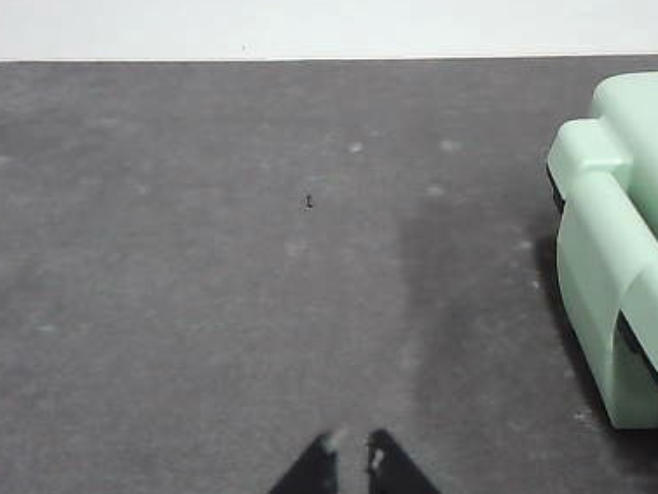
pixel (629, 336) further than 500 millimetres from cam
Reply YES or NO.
NO.

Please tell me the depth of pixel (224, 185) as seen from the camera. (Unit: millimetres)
It's about 487 millimetres away.

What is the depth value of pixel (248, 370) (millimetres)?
The depth is 332 millimetres.

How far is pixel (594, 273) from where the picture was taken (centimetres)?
Maybe 29.0 centimetres.

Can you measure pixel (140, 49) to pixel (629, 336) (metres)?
They're about 0.555 metres apart.

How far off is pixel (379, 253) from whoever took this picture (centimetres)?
41.1 centimetres.

